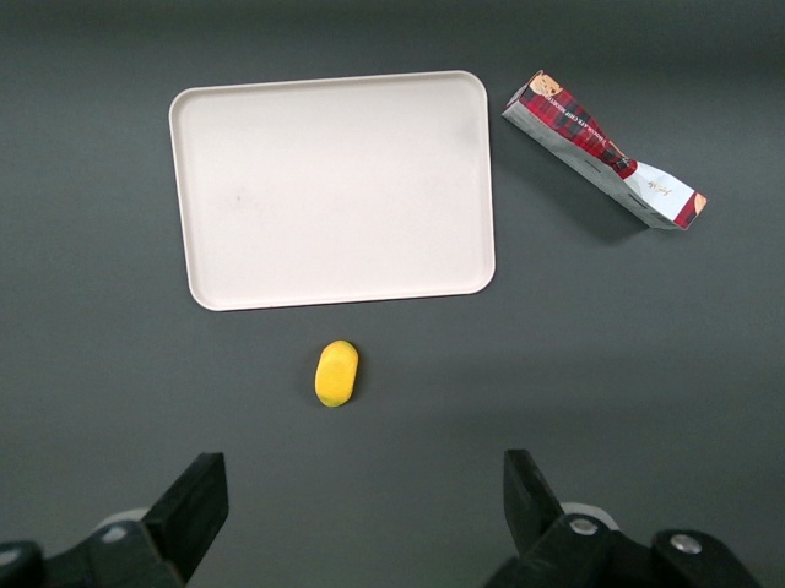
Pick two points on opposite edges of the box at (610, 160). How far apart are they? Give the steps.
Real span ≈ 22.8 cm
Edges: (519, 91), (691, 221)
Apparent span = sqrt((691 - 519)^2 + (221 - 91)^2) = 216 px
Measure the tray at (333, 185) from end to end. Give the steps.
Real span ≈ 38.2 cm
Edges: (179, 201), (490, 180)
Apparent span = sqrt((490 - 179)^2 + (201 - 180)^2) = 312 px
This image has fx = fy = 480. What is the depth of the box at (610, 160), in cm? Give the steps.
Depth = focal length * real span / apparent span = 480 * 22.8 / 216 = 50.7 cm
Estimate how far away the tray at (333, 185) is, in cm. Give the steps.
Depth = focal length * real span / apparent span = 480 * 38.2 / 312 = 58.8 cm
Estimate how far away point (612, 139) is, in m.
0.575
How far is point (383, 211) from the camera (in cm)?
59.0
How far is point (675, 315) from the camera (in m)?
0.598
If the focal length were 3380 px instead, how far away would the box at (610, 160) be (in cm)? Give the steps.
Depth = focal length * real span / apparent span = 3380 * 22.8 / 216 = 356.8 cm
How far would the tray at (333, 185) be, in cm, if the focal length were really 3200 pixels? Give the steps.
Depth = focal length * real span / apparent span = 3200 * 38.2 / 312 = 391.8 cm
